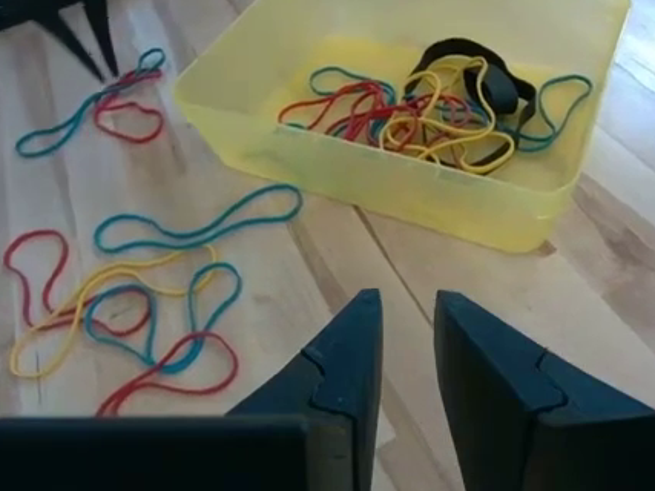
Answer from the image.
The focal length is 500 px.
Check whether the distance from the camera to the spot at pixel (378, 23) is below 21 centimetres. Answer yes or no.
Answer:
No.
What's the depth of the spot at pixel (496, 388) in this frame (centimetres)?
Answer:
7 centimetres.
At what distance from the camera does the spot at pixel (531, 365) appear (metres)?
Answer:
0.07 metres.
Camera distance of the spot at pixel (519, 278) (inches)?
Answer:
11 inches.
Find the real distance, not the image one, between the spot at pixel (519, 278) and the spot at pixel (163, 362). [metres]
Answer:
0.21 metres.
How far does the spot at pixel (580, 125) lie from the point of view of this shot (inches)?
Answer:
13 inches.
